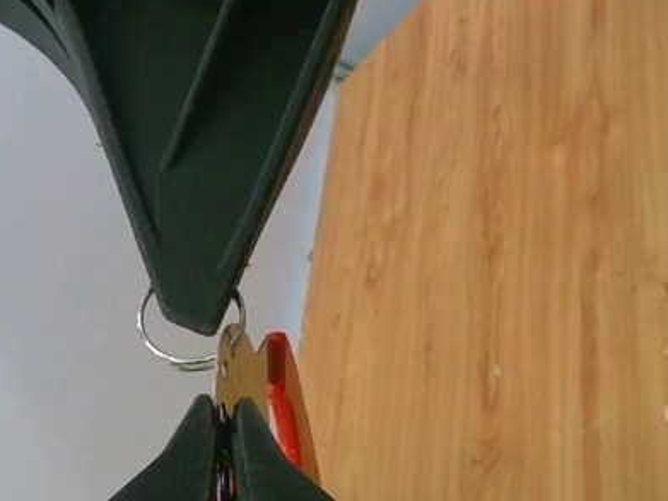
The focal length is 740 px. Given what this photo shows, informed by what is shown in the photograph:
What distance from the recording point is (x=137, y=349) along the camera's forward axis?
0.831 m

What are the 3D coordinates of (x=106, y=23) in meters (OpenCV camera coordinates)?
(-0.051, -0.051, 0.165)

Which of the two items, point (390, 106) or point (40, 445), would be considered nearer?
point (40, 445)

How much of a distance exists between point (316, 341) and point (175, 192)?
72.6cm

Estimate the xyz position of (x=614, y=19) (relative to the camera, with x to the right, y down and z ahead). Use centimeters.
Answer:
(21.3, -17.7, 62.3)

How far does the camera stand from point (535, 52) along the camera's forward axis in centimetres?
70.0

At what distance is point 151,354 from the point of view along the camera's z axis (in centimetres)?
83.8

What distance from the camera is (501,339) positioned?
23.34 inches

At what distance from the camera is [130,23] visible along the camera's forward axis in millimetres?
167

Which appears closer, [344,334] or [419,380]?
[419,380]

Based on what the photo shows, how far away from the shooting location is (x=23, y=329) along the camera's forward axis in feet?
2.530

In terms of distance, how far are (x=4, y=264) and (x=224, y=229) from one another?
0.718 meters

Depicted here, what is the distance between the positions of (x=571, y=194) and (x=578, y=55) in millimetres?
129

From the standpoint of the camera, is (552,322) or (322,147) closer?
(552,322)

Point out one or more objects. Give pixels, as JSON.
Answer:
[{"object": "small wire ring", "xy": [169, 339]}]

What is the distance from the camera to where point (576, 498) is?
0.474 metres

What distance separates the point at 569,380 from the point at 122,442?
0.489 metres

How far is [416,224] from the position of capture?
77.3 cm
